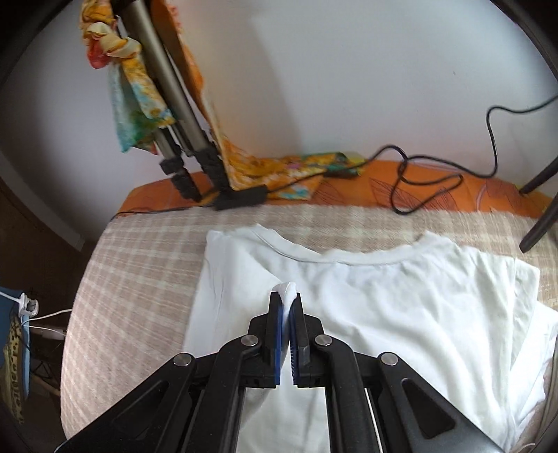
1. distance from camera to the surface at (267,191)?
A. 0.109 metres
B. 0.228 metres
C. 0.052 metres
B
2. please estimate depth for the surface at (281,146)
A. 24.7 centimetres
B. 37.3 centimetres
A
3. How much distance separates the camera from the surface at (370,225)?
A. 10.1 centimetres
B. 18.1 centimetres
B
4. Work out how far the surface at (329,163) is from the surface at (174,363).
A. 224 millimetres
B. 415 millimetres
A
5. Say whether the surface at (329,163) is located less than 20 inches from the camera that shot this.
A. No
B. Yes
B
